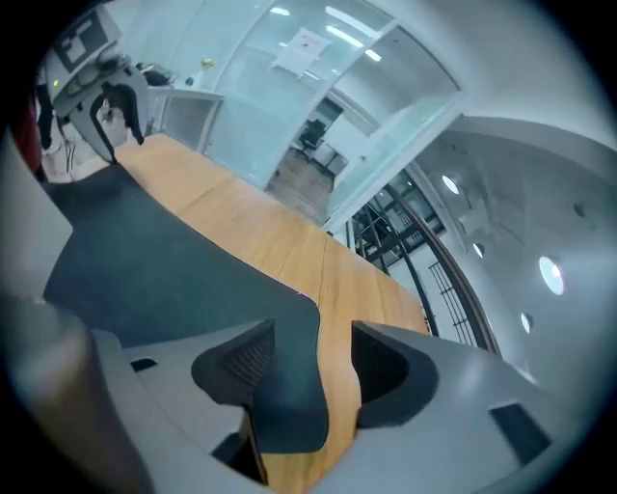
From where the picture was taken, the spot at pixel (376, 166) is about 1.52 m away.
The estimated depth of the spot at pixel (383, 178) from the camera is 1.45 m.
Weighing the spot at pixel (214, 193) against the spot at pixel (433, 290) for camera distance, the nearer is the spot at pixel (214, 193).
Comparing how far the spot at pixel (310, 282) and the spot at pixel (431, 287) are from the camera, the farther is the spot at pixel (431, 287).
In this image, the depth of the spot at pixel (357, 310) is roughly 0.32 m.
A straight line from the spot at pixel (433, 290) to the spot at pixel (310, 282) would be 8.68 m long.
